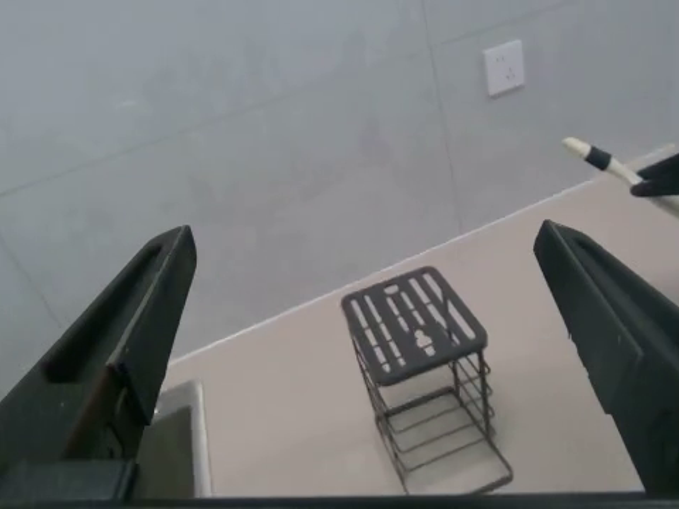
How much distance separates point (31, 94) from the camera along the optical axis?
62.2cm

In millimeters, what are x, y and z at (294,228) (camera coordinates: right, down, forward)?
(-80, -46, 828)

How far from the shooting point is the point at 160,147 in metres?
0.701

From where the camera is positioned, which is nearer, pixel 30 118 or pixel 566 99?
pixel 30 118

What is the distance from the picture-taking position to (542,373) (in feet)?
1.915

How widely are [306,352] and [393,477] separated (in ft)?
0.944

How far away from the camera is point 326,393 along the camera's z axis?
0.663 meters

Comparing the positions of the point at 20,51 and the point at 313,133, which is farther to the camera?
the point at 313,133

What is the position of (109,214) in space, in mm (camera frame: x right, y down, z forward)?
(-357, -62, 709)

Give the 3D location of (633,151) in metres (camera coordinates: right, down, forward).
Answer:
(0.675, -0.236, 1.060)

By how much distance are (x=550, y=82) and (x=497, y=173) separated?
199 mm

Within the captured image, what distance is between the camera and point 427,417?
0.561 m

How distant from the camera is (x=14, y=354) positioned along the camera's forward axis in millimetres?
732

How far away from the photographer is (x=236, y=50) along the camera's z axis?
69.3 centimetres

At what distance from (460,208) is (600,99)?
38.1 cm

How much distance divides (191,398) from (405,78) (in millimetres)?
640

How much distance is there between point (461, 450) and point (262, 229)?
48.0 centimetres

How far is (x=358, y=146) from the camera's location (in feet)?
2.678

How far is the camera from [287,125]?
75.8 centimetres

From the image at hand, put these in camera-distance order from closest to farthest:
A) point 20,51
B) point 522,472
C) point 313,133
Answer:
point 522,472, point 20,51, point 313,133

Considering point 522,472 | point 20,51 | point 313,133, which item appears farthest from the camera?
point 313,133

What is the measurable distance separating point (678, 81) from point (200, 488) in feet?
4.068
